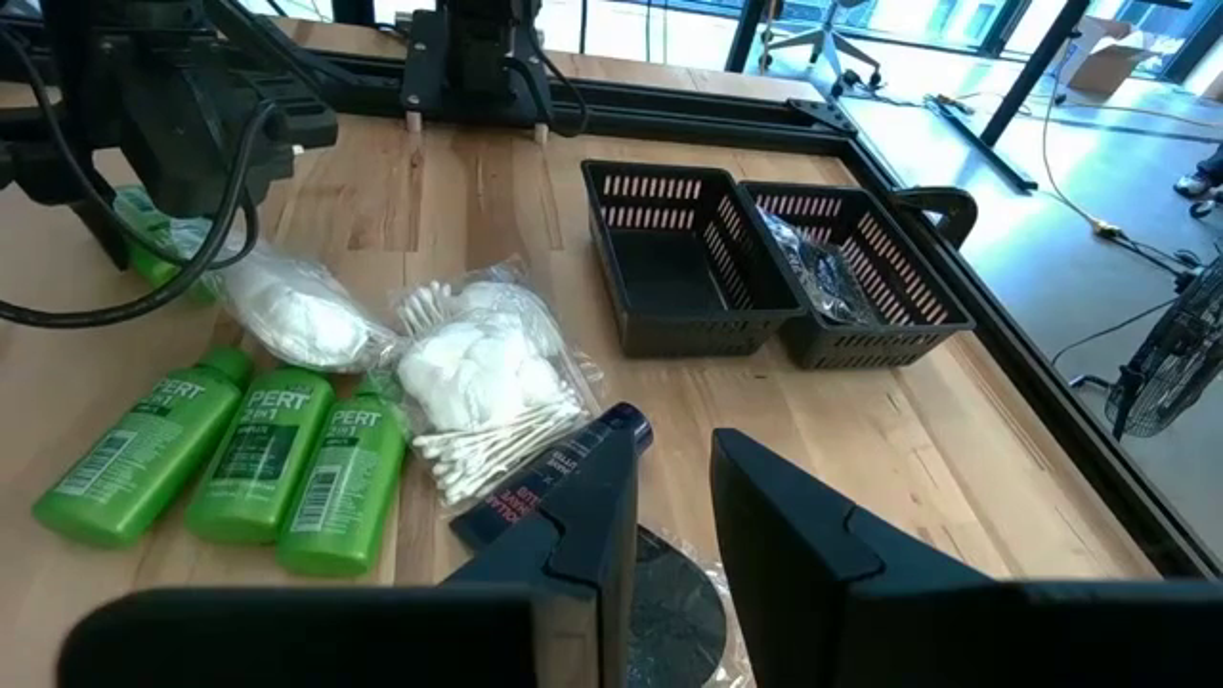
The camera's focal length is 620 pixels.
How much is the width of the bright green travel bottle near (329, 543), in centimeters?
3.6
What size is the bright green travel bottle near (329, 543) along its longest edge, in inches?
3.1
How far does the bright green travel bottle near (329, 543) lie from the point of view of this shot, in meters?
0.243
